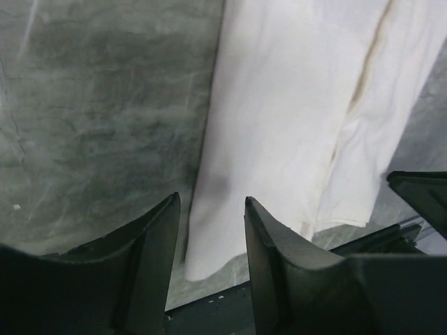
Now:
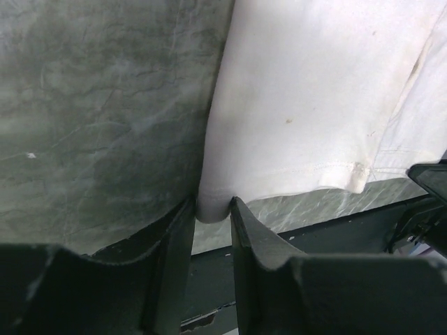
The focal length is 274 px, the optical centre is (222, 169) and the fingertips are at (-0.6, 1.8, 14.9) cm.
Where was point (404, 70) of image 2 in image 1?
[325, 159]
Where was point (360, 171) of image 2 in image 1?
[306, 228]
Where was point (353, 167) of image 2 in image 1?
[301, 225]
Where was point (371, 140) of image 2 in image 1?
[312, 206]
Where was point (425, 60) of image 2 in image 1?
[342, 148]
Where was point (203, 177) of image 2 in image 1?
[190, 244]
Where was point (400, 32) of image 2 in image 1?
[317, 138]
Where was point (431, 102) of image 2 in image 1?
[355, 171]
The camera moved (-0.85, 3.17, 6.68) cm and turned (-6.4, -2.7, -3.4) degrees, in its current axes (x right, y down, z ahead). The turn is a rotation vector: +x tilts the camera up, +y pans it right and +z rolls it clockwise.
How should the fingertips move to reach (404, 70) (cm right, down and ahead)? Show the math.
In image 1: (325, 159)
Lens distortion: small
Corrected for the turn = (325, 159) rotated by (6.4, 2.7, 3.4) degrees = (342, 134)
Parallax in y = 134 - 70 = 64 px
Pixels from centre = 134 - 169 = -35 px
Depth = (focal length · move down - pixels from centre · move ahead) / parallax = (274 · 3.17 - (-35) · 6.68) / 64 = (868.58 - (-233.8)) / 64 = 1102.38 / 64 = 17.2 cm
Right of the camera ≈ 11.6 cm
Down from the camera ≈ -6.3 cm
From the fingertips = (right, down, depth) - fingertips = (11.6, -6.3, 17.2) - (-0.6, 1.8, 14.9) = (12.2, -8.1, 2.3) cm
Would the fingertips close on that exact spot? no
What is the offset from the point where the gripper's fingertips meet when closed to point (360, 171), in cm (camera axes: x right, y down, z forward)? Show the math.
In image 1: (306, 228)
Lens distortion: small
Corrected for the turn = (306, 228) rotated by (6.4, 2.7, 3.4) degrees = (316, 202)
Parallax in x = 316 - 360 = -44 px
Pixels from centre = 316 - 222 = 94 px
Depth = (focal length · move right - pixels from centre · move ahead) / parallax = (274 · (-0.85) - 94 · 6.68) / (-44) = (-232.9 - 627.92) / (-44) = -860.82 / (-44) = 19.6 cm
Right of the camera = (x - centre x) · depth / focal length = (360 - 222) · 19.6 / 274 = 9.9 cm
Down from the camera = (y - centre y) · depth / focal length = (171 - 169) · 19.6 / 274 = 0.1 cm
From the fingertips = (right, down, depth) - fingertips = (9.9, 0.1, 19.6) - (-0.6, 1.8, 14.9) = (10.5, -1.7, 4.7) cm
Would the fingertips close on that exact spot? no
